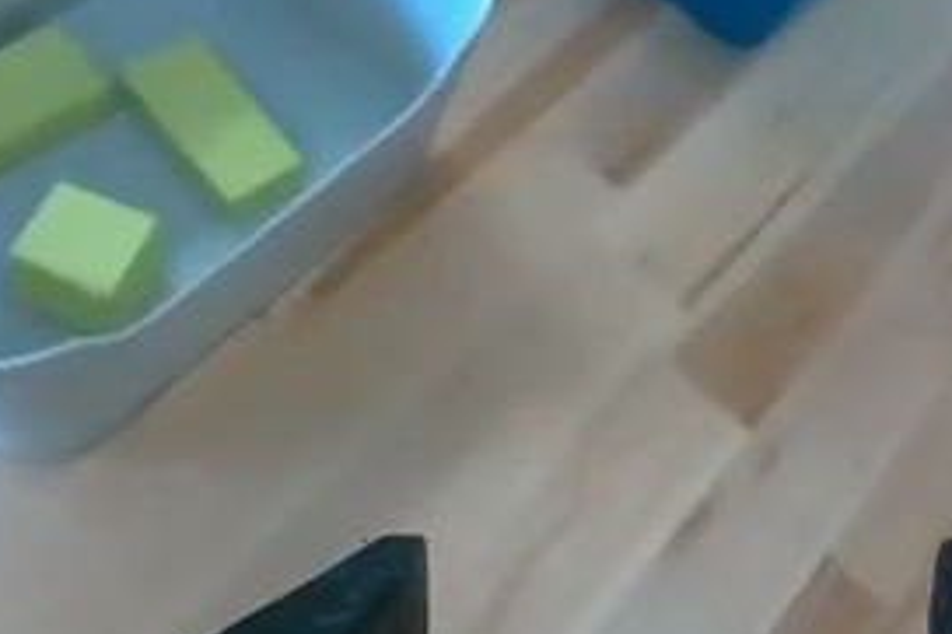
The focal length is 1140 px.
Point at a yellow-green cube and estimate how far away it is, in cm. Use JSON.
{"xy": [89, 246], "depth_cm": 32.0}
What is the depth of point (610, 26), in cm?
45.0
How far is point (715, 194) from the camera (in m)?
0.429
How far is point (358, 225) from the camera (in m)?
0.379
